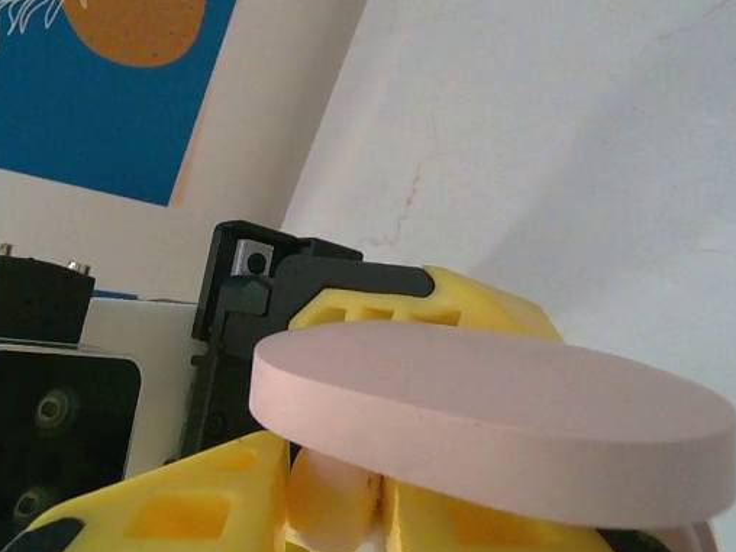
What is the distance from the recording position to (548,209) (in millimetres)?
442

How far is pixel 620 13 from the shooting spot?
1.378 ft

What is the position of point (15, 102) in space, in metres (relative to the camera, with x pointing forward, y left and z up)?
(0.542, 0.359, 0.177)

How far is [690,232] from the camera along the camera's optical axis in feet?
1.201

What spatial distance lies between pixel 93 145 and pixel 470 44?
16.23 inches

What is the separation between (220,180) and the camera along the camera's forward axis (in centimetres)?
70.6

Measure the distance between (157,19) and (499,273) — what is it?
44.7 centimetres

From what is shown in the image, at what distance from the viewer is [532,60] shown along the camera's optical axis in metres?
0.471

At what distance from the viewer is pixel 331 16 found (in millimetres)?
696

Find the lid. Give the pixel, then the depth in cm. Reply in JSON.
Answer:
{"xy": [493, 416], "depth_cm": 5.5}

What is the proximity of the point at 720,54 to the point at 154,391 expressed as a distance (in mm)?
395

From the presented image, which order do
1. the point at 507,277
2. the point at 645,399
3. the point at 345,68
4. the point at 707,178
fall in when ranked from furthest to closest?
the point at 345,68
the point at 507,277
the point at 707,178
the point at 645,399

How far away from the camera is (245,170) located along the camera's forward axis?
2.357 ft

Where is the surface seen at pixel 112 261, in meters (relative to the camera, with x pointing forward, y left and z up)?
(0.671, 0.312, 0.018)

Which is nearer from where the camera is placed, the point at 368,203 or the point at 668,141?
the point at 668,141

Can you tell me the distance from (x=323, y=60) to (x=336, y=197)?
8.00 inches

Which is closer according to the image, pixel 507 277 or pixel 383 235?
pixel 507 277

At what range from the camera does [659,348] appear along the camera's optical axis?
0.370 m
